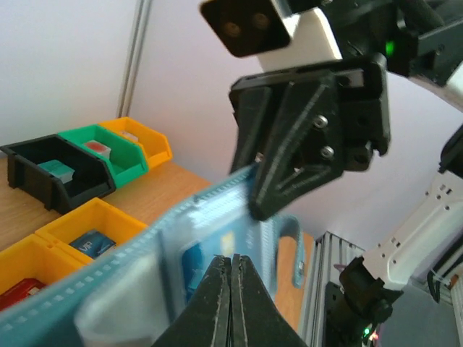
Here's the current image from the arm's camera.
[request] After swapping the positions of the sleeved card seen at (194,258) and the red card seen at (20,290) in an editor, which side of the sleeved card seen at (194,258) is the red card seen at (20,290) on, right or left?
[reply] right
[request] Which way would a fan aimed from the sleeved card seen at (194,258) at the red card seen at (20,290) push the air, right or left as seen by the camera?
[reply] left
